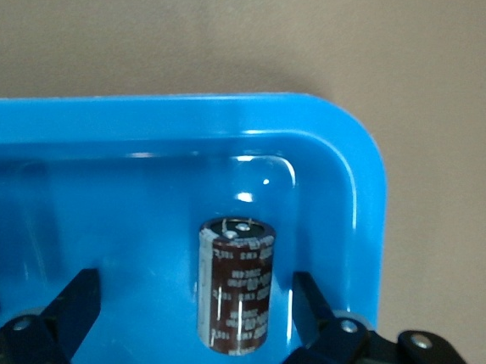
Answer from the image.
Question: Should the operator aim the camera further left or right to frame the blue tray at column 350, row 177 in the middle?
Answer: right

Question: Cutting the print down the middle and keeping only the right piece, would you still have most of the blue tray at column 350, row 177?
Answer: yes

